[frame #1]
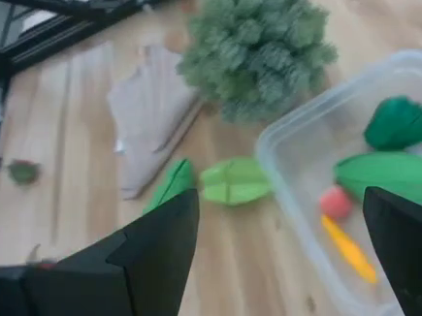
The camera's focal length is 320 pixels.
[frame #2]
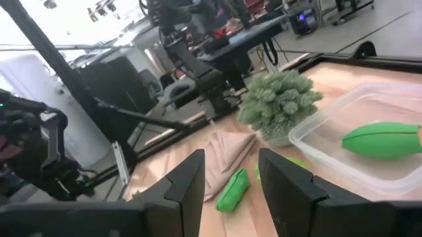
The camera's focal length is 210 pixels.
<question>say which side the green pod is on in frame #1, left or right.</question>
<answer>Right</answer>
